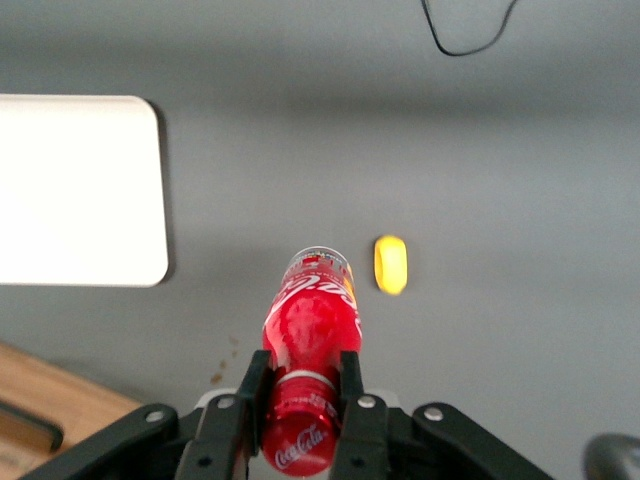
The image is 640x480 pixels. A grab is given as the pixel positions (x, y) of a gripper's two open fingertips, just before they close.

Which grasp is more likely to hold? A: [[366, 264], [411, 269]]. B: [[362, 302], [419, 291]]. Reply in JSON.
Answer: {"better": "A", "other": "slips"}

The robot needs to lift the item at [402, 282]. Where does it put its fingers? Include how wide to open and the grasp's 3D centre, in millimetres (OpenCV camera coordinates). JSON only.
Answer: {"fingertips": [[367, 263], [409, 260]], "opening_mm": 61, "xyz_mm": [92, 31, 556]}

